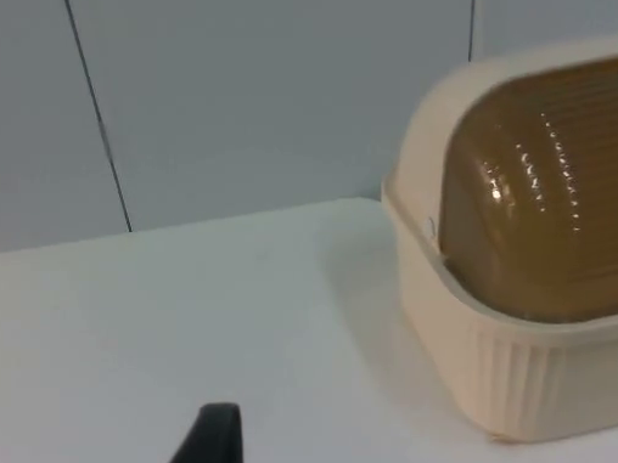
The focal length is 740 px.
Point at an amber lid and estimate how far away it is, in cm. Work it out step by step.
Pixel: (541, 226)
Opposite edges: (541, 74), (541, 320)
Size in pixels = 320 − 74 = 246 px
Real size ≈ 16.2 cm
Depth = focal length × real size / size in pixels = 740 × 16.2 / 246 = 48.7 cm
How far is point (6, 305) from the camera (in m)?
0.78
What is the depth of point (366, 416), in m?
0.60
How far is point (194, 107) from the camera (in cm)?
78.5
